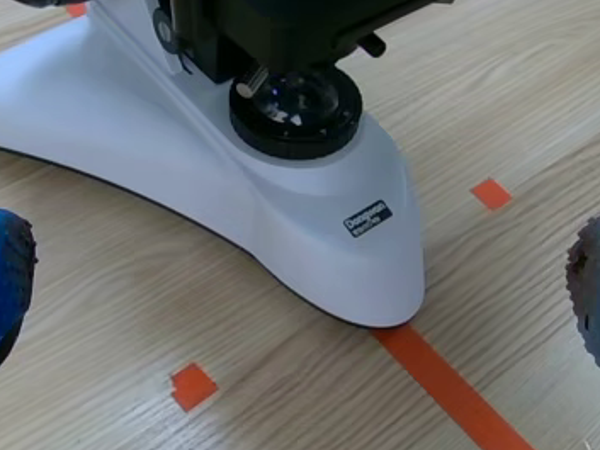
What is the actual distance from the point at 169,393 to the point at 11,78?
206mm

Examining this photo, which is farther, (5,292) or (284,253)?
(284,253)

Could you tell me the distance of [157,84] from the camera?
13.93 inches

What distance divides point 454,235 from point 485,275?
0.031 metres

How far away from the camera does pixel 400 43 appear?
1.655 feet

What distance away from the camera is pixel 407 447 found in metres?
0.312

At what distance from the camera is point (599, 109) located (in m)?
0.475

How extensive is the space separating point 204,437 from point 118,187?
0.158 meters

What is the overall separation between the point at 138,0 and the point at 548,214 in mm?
263

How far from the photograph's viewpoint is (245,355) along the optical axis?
0.333 metres

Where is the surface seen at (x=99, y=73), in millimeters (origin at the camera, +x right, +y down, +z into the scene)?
(-112, -85, 369)

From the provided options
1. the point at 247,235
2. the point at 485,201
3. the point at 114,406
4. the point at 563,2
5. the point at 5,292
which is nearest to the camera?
the point at 5,292

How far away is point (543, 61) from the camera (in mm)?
504

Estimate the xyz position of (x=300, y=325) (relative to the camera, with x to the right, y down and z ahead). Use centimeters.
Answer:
(0.0, 5.2, 34.7)

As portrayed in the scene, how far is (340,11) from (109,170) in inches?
7.65

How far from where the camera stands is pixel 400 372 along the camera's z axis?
0.336 meters

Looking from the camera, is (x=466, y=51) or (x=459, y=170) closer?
(x=459, y=170)

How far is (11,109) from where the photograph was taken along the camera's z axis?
37.1 cm

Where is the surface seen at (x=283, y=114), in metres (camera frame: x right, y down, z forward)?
(-0.008, -0.052, 0.316)

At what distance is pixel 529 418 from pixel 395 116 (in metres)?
0.214

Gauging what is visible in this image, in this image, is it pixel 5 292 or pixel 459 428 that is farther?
pixel 459 428

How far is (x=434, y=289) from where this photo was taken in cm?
36.9

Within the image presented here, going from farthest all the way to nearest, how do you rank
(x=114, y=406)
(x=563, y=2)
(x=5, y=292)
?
(x=563, y=2) > (x=114, y=406) > (x=5, y=292)
